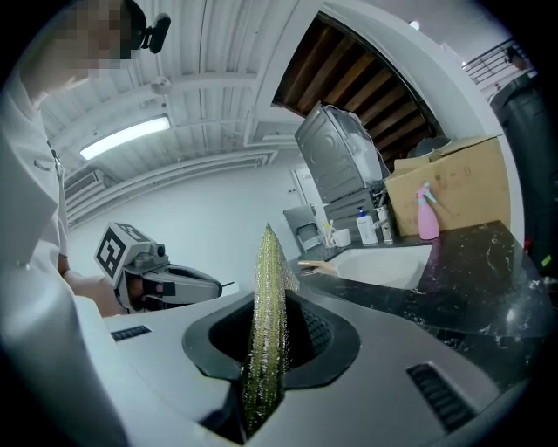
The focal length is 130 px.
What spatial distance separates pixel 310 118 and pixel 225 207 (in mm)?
1969

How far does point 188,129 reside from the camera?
5.025ft

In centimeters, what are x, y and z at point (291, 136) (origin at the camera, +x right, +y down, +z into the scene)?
(26.8, -165.0, 223.5)

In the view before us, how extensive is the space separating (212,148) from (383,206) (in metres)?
2.76

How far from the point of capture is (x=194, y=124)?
1.33m

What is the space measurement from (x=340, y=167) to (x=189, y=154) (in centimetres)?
255.9

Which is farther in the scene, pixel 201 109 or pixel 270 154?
pixel 270 154

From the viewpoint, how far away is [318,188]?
4.176 ft

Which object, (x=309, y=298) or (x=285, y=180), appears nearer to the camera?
(x=309, y=298)

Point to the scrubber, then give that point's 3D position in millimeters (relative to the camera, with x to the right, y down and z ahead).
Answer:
(263, 322), at (-8, 54, 62)

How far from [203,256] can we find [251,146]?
2112mm

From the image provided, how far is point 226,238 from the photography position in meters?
2.26

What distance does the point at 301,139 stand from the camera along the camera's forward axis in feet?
4.07

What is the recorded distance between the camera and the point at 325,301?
0.08 m

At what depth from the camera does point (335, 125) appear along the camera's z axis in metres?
0.88

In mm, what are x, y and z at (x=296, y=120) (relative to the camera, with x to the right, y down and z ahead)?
(322, -1720, 1853)

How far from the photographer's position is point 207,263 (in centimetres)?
209.2

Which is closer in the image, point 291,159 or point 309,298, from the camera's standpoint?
point 309,298
